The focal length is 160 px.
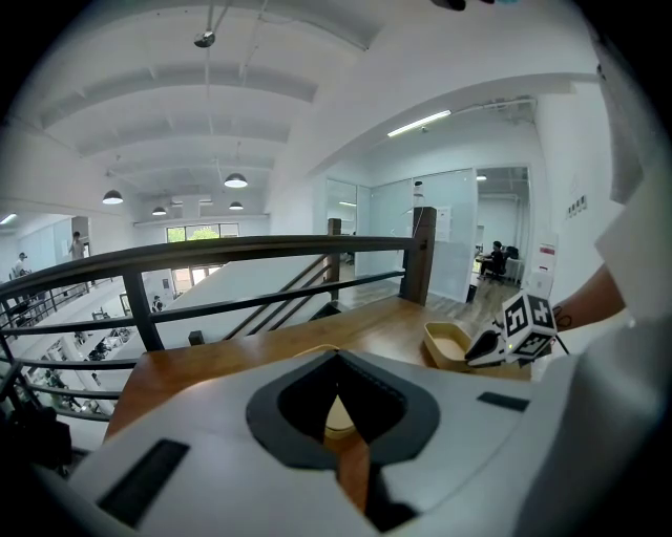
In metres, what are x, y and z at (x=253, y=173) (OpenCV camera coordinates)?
(-2.877, -3.445, 4.725)

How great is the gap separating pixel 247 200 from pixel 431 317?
21.818ft

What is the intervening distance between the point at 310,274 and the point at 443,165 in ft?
10.54

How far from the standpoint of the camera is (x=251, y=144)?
333.6cm

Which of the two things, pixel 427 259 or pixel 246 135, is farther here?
pixel 246 135

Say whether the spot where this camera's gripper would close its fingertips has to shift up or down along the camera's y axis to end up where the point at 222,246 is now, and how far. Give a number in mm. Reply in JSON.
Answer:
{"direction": "up", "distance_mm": 130}

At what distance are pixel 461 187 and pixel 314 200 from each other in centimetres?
295.6

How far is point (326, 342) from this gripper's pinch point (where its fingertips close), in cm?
35.2

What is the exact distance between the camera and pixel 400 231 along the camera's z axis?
11.551ft

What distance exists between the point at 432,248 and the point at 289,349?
1353mm

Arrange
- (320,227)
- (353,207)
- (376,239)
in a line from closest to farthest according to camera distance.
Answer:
(376,239) < (320,227) < (353,207)

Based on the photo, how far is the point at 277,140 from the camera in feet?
11.08

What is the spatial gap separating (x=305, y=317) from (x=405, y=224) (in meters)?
2.91

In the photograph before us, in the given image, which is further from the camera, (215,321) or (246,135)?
(246,135)

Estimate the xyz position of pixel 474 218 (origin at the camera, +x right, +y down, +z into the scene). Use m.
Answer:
(2.454, -0.924, 2.198)

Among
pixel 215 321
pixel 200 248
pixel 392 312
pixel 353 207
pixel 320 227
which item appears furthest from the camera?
pixel 353 207

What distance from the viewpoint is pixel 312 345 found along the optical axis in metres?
0.41

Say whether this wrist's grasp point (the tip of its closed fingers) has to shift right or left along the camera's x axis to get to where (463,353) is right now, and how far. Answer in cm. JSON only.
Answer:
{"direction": "right", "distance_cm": 33.6}

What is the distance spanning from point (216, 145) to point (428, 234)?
5.26 m

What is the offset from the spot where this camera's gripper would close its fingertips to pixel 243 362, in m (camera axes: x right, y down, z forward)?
(-0.234, 0.172, 0.215)

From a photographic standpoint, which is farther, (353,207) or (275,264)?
(353,207)

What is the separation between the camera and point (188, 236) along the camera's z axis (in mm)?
4414

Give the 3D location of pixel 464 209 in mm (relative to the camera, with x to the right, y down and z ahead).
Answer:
(2357, -1125, 2308)

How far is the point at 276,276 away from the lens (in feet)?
6.90

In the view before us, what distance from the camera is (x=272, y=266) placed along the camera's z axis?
82.06 inches

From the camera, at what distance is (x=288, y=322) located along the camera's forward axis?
2234 mm

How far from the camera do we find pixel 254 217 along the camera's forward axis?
5.56 metres
